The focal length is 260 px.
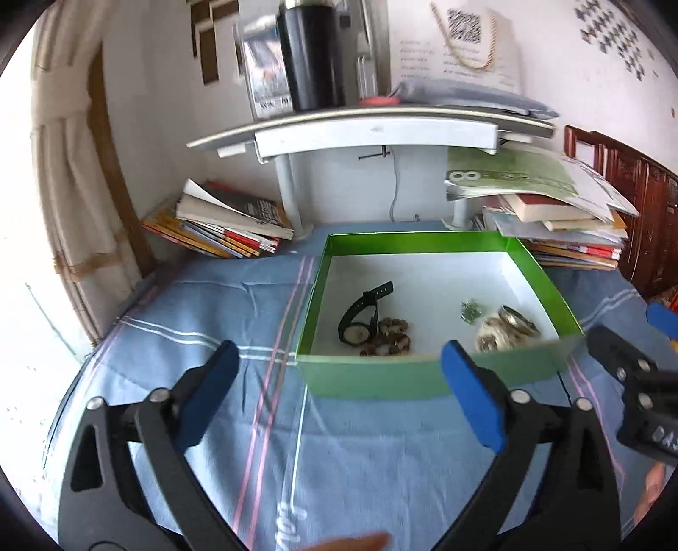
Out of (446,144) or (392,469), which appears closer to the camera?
(392,469)

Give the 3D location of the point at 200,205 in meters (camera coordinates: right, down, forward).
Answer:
(-0.235, -0.109, 0.391)

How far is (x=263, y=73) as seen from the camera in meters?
0.286

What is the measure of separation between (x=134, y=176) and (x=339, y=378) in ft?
1.774

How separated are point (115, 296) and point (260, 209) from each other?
0.344m

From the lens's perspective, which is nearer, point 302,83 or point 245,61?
point 302,83

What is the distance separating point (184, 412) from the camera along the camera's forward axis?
0.062 metres

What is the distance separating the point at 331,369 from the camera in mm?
199

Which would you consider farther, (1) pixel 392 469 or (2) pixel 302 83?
(2) pixel 302 83

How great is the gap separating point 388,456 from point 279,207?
19.49 inches

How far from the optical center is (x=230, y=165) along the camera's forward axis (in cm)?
51.8

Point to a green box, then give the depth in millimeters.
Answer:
(424,384), 204 millimeters

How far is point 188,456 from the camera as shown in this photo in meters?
0.177

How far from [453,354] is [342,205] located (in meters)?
0.501

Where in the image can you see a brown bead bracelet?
[388, 337]

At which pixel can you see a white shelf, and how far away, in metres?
[373, 127], 0.215 metres

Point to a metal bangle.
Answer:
(519, 320)

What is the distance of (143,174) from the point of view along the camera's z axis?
1.367 feet

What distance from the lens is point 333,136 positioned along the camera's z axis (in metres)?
0.224

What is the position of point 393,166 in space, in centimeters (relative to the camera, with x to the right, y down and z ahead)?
(11.4, -21.3, 50.6)

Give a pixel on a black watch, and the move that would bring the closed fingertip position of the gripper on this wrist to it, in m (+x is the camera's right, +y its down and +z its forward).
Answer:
(360,314), offset (0.028, 0.021, 0.191)

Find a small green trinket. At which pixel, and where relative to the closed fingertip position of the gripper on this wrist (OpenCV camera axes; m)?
[470, 312], offset (0.167, 0.019, 0.165)

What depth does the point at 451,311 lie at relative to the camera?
309 mm
